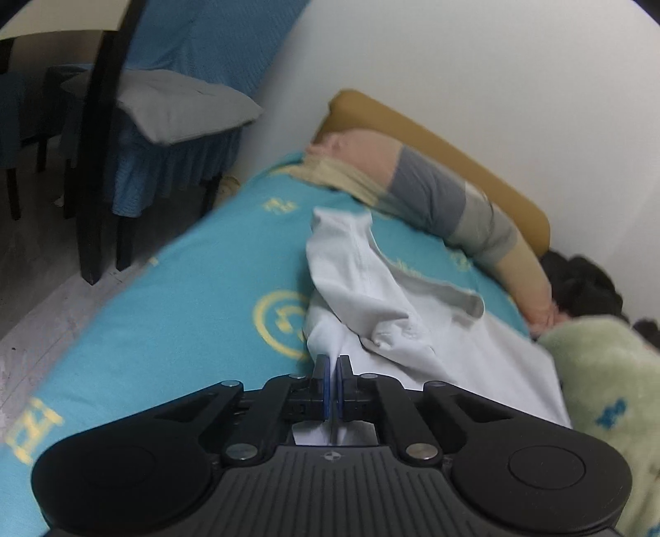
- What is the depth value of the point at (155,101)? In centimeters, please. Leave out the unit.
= 42.4
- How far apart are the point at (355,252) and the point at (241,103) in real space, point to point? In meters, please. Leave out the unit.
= 0.646
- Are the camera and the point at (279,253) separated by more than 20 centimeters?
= yes
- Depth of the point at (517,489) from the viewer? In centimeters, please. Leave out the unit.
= 4.2
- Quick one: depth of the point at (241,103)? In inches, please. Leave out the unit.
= 25.4
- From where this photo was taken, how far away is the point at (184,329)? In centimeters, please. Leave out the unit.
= 19.8
